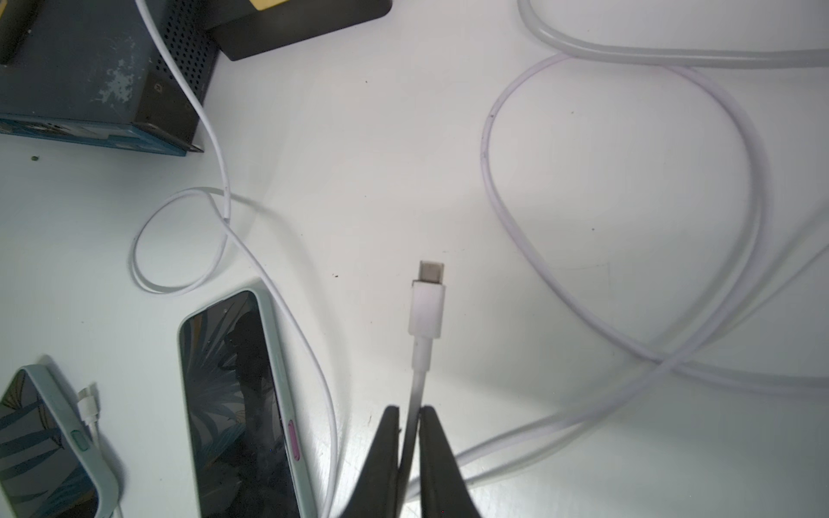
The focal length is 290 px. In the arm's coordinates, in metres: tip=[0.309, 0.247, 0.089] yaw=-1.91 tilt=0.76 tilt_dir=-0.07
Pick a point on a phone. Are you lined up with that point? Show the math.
Phone: at (248, 459)
Where the gripper would land if lowered vertically: (442, 386)
Gap right in the image ≈ -0.119 m
Gap up in the image ≈ -0.044 m
Image right, in the arm's axes = (cos(yaw), sin(yaw)) = (cos(-1.91), sin(-1.91)) = (-0.333, -0.943)
Image up, in the arm's axes = (-sin(yaw), cos(yaw)) = (0.943, -0.333)
Move = gap right * image right + gap up * image up = -0.119 * (-0.333, -0.943) + (-0.044) * (0.943, -0.333) = (-0.002, 0.127) m
New position = tip + move = (0.309, 0.247) + (-0.002, 0.127) = (0.307, 0.374) m
Length of the move = sqrt((-0.002)^2 + 0.127^2) = 0.127 m
Lined up (within 0.02 m)? 0.127 >= 0.02, so no
